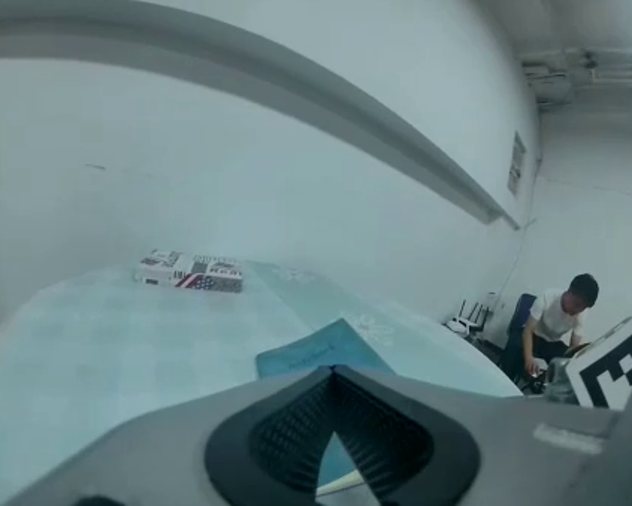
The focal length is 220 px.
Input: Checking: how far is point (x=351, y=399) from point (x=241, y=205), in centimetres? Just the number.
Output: 81.6
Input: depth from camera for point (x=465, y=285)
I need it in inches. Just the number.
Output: 73.8
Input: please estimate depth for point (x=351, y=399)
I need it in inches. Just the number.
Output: 3.5
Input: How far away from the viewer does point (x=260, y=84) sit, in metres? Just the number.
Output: 0.726
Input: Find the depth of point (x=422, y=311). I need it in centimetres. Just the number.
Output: 159.8
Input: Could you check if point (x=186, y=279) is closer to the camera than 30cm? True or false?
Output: false
